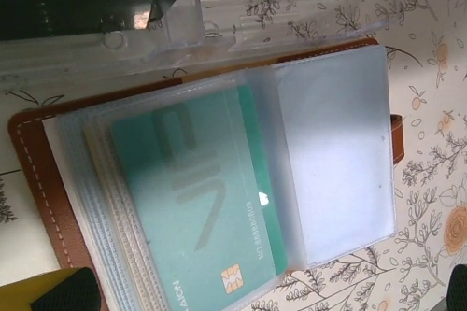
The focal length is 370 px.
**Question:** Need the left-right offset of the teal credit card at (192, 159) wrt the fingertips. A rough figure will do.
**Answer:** 29mm left

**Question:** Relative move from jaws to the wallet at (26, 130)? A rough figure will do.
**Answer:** 76mm left / 28mm up / 34mm forward

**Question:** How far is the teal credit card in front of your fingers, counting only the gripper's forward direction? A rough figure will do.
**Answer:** 50mm

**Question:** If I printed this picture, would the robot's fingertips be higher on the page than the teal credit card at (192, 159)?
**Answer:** no

